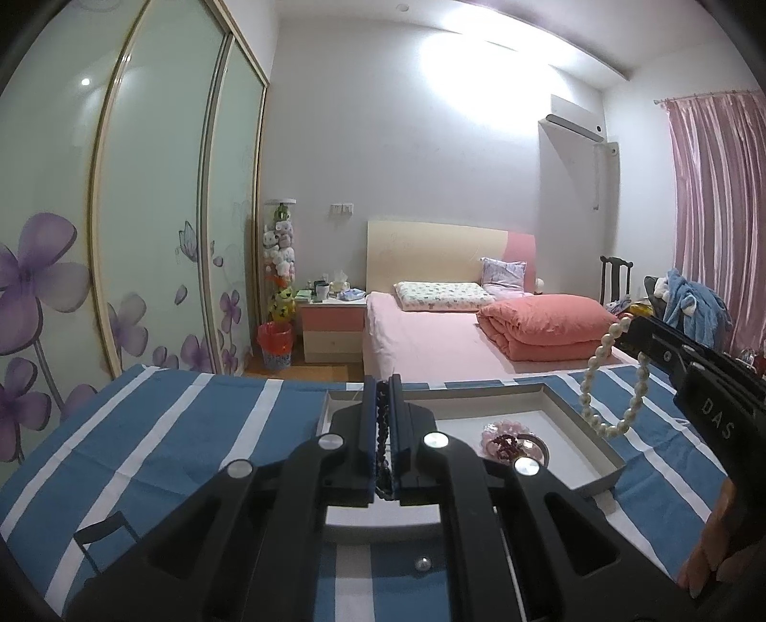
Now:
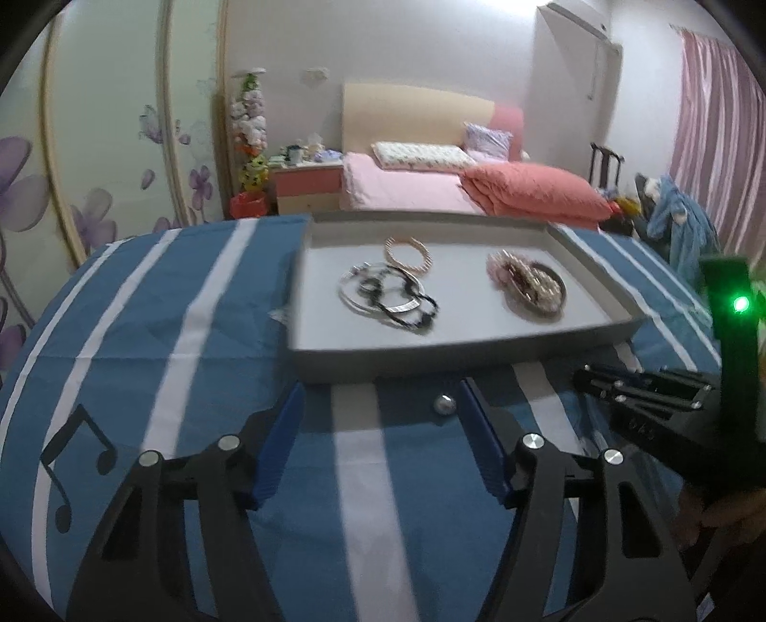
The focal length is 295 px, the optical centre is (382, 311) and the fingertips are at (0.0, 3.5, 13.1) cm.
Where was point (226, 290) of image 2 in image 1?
[254, 449]
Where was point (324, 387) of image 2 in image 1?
[331, 545]
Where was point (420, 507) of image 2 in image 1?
out of view
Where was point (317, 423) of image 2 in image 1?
[323, 571]
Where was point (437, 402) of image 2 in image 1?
[418, 562]
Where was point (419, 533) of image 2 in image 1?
out of view
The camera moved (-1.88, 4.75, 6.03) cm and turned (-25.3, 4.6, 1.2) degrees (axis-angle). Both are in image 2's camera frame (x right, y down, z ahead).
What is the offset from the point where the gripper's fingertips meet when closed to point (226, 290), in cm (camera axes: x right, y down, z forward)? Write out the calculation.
Match in image 1: (254, 449)
Lens distortion: too large to triangulate
Estimated depth ≈ 24.8 cm
Right of the camera ≈ -14.6 cm
Down from the camera ≈ -2.0 cm
Offset = (right, down, depth) − fingertips = (-14.6, -2.0, 24.8) − (0.0, 3.5, 13.1) = (-14.6, -5.5, 11.7) cm
Would the fingertips close on that exact spot? no
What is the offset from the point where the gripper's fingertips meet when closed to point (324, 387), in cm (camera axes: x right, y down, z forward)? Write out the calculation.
Match in image 1: (331, 545)
Lens distortion: too large to triangulate
Estimated depth ≈ 18.0 cm
Right of the camera ≈ -3.7 cm
Down from the camera ≈ 4.8 cm
Offset = (right, down, depth) − fingertips = (-3.7, 4.8, 18.0) − (0.0, 3.5, 13.1) = (-3.7, 1.3, 4.9) cm
Would the fingertips close on that exact spot? no
